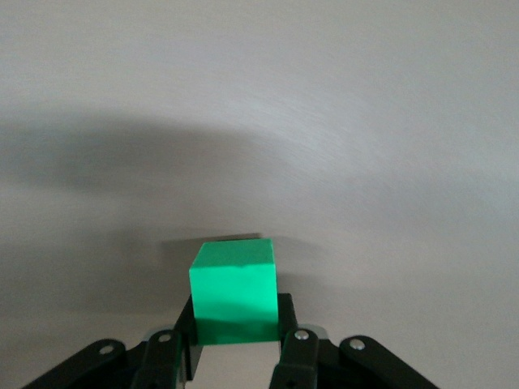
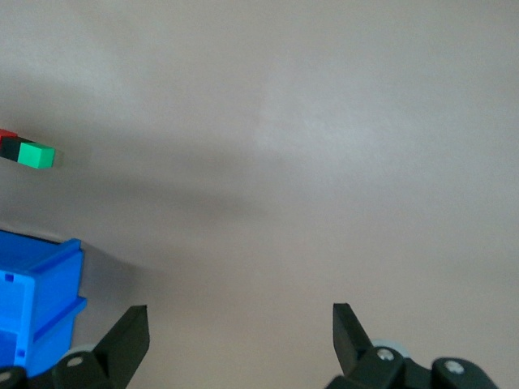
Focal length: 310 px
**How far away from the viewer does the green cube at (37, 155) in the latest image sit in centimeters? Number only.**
51.8

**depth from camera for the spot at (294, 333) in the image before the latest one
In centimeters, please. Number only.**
11.7

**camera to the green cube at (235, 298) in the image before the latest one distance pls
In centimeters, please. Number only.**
12.5

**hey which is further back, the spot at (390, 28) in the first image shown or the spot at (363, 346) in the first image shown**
spot at (390, 28) in the first image shown

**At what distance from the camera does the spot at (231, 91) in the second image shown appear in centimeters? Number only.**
52.1

